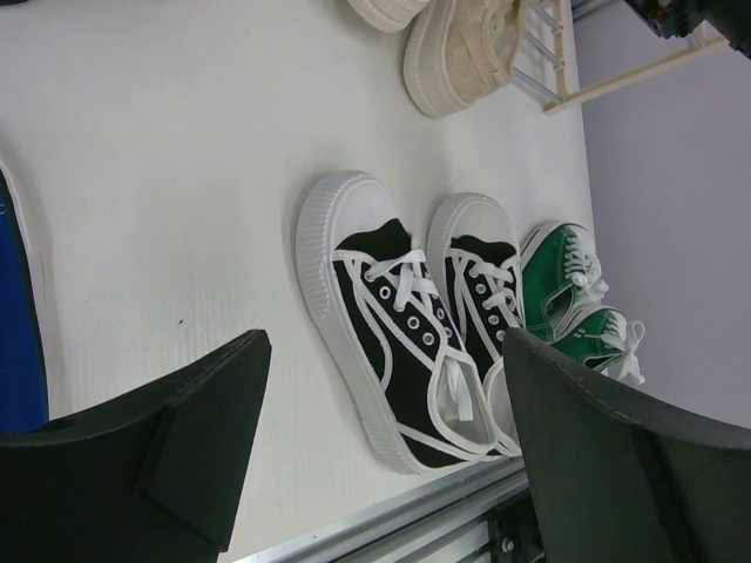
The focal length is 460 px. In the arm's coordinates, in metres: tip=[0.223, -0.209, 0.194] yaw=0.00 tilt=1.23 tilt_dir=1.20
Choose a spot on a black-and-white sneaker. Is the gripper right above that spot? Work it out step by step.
Black-and-white sneaker: at (373, 304)
Going straight down, the gripper lands at: (178, 357)
Gap right in the picture ≈ 0.112 m
Gap up in the picture ≈ 0.038 m
Picture right, in the arm's axes = (cos(yaw), sin(yaw)) = (cos(0.00), sin(0.00)) = (1.000, 0.000)
Picture up, in the arm's axes = (-sin(yaw), cos(yaw)) = (0.000, 1.000)
Move = gap right × picture right + gap up × picture up = 0.112 × (1.000, 0.000) + 0.038 × (0.000, 1.000) = (0.112, 0.038) m
Goal = tip + move = (0.223, -0.209) + (0.112, 0.038) = (0.335, -0.171) m
Distance to move = √(0.112² + 0.038²) = 0.118 m
Lined up (within 0.02 m)? 0.118 ≥ 0.02, so no
